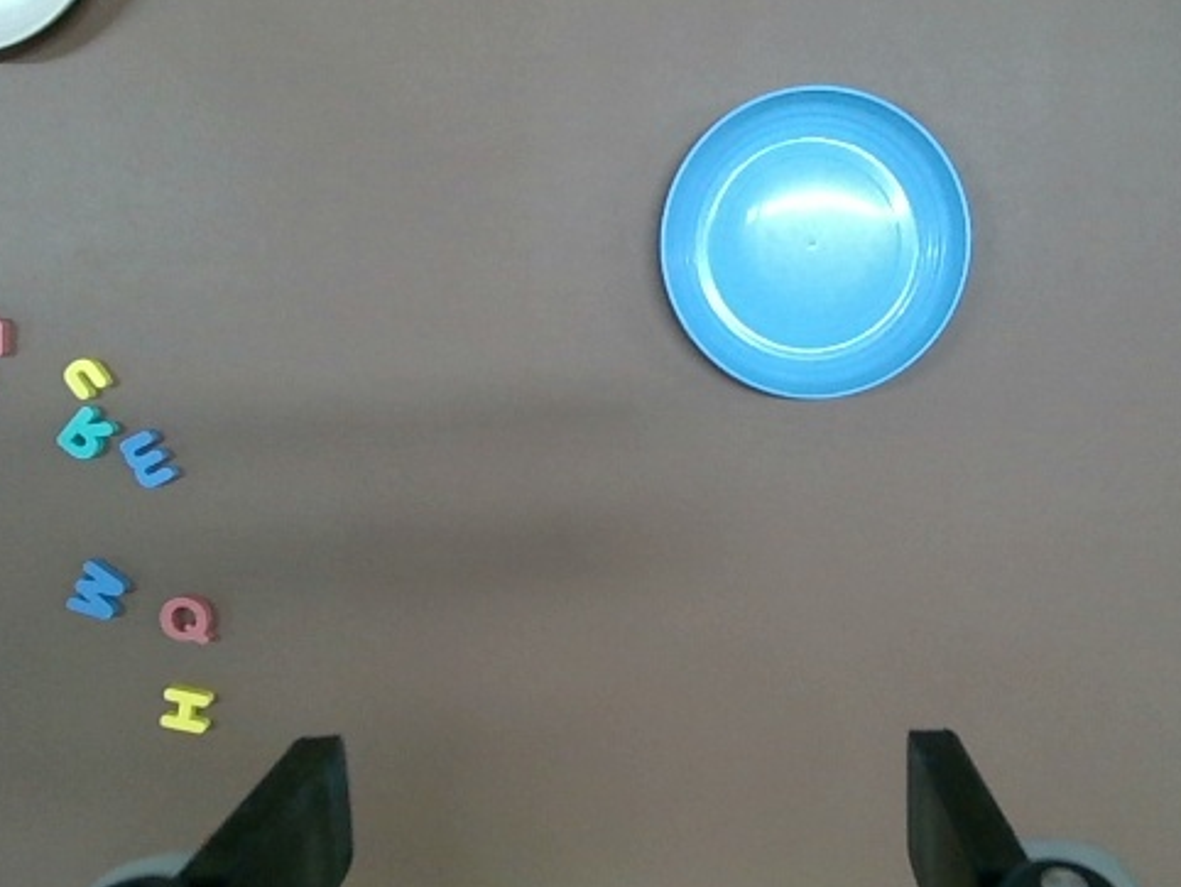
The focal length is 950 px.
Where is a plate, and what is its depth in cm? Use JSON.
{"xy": [817, 224], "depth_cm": 61.4}
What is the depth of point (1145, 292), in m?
0.623
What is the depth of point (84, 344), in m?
0.634
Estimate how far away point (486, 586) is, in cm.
65.7
